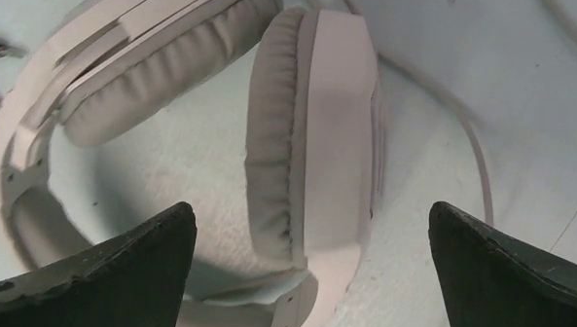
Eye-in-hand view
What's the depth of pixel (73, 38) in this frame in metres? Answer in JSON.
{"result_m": 0.156}
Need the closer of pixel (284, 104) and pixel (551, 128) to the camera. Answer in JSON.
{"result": "pixel (284, 104)"}
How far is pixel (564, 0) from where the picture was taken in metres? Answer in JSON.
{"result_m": 0.205}
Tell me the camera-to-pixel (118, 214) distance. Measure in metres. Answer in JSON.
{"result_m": 0.270}
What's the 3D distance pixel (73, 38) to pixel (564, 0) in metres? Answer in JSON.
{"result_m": 0.229}
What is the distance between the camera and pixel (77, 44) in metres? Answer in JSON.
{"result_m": 0.156}
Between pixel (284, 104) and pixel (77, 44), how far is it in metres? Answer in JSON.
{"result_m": 0.081}
